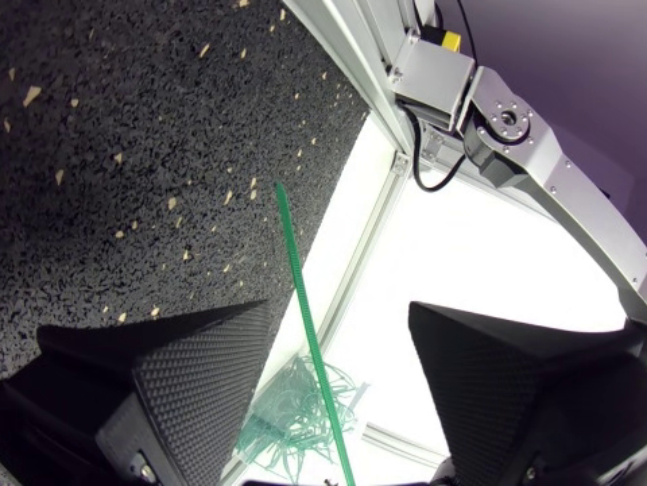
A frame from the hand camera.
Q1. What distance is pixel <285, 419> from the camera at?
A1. 41.1 cm

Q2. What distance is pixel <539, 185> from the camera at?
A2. 20.1 cm

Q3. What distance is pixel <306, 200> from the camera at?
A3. 25.1 cm

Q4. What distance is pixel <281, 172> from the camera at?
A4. 19.1 cm

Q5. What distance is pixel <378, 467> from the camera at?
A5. 65.4 cm

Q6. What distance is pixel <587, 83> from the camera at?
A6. 102.2 cm

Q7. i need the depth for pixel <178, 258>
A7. 13.7 cm

